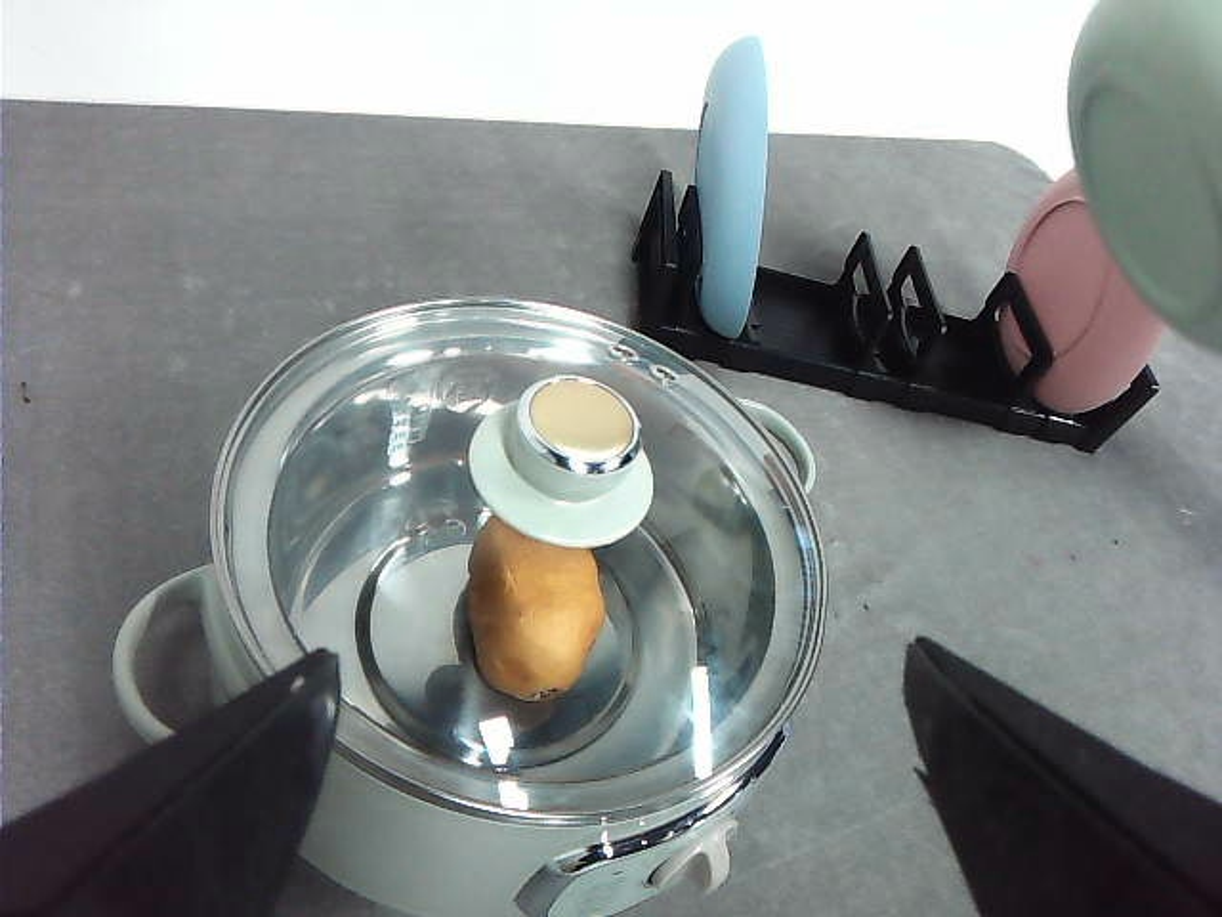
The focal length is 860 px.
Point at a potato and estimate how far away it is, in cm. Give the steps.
Location: (537, 612)
Endpoints: (468, 594), (595, 638)
Apparent span = √((595 - 468)² + (638 - 594)²) = 134 px
True span ≈ 6.0 cm
Distance from the camera = focal length · true span / apparent span = 860 · 6.0 / 134 = 38.5 cm
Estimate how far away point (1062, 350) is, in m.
0.656
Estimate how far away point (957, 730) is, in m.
0.109
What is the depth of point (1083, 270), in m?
0.637
